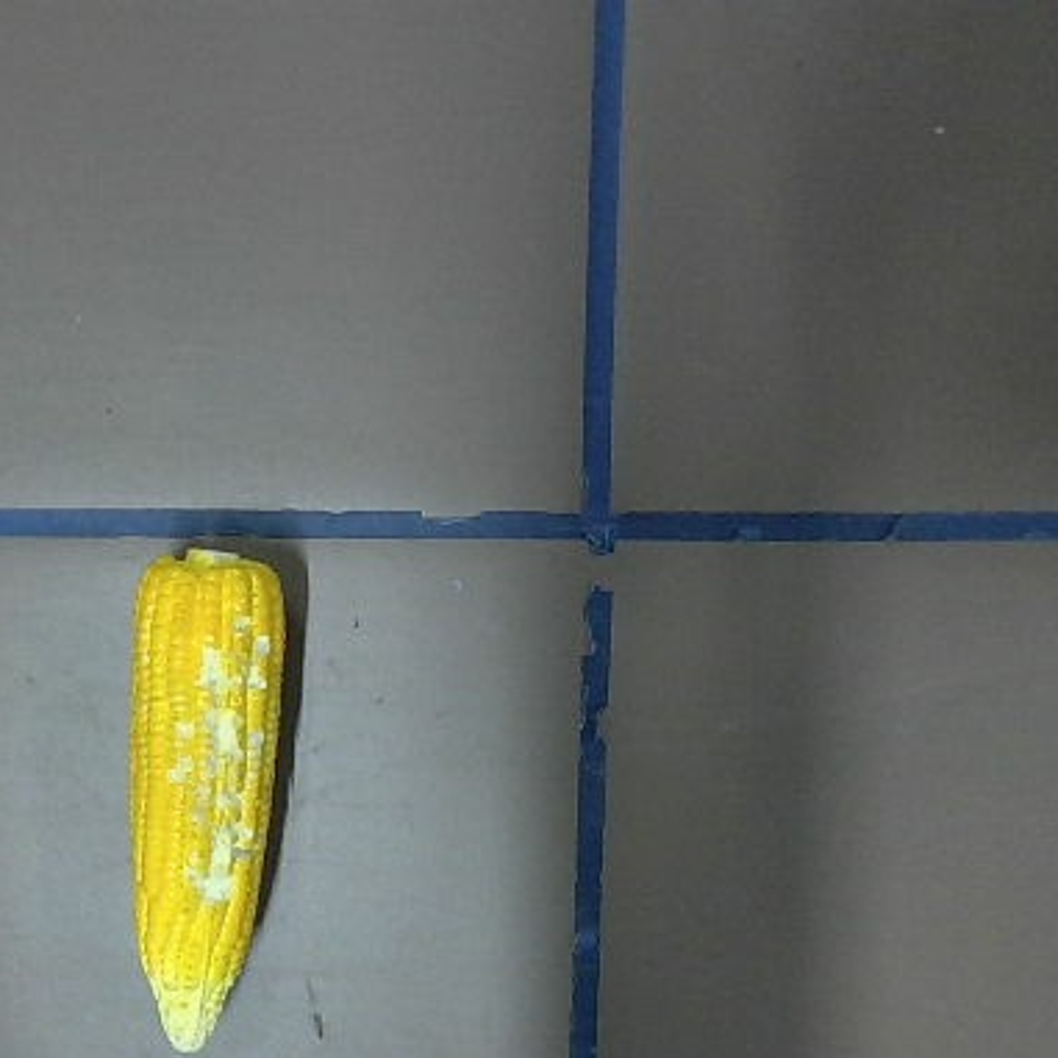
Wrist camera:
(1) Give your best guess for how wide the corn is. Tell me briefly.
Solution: Approximately 48mm.
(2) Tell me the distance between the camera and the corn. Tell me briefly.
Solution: Roughly 428mm from the viewpoint.
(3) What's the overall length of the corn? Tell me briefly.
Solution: It's 182mm long.
